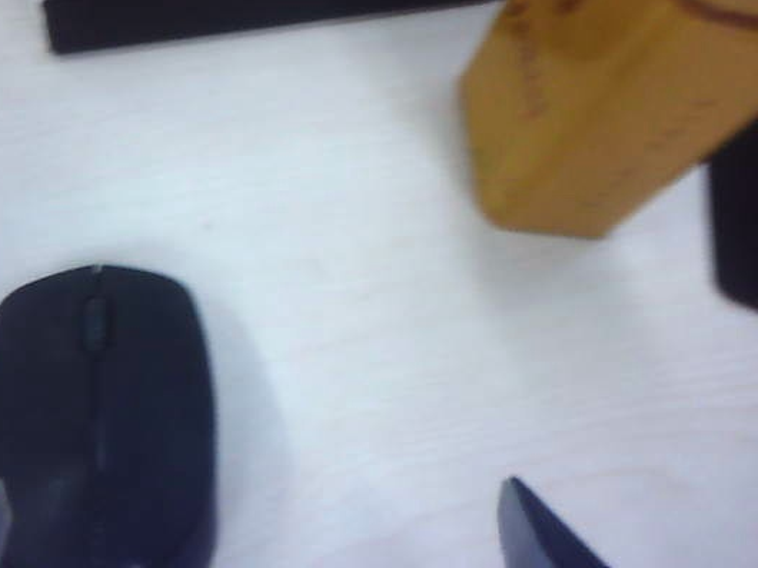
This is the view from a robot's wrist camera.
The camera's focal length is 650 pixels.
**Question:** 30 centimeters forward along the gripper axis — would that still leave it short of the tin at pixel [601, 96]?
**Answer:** Nope.

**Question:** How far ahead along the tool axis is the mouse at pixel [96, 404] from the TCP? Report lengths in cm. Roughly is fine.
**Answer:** I'd say 6 centimeters.

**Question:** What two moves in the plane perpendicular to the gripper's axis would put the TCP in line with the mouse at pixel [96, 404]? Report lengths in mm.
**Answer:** It's 46 millimeters left and 39 millimeters down in the gripper's frame.

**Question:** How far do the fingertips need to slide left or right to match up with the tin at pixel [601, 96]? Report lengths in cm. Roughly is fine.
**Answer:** Maybe 9 centimeters right.

